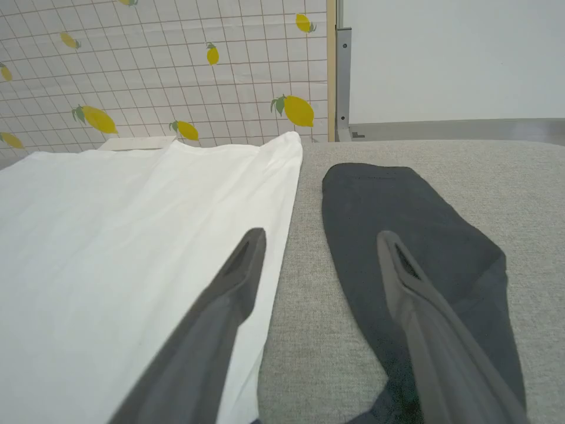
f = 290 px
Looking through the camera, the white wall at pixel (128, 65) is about 78.6 cm away.
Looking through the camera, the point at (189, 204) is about 25.7 cm away.
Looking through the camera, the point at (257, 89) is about 78.6 cm away.
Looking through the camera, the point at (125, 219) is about 25.0 cm away.
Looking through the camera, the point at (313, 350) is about 14.8 cm away.
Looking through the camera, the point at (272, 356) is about 14.9 cm away.
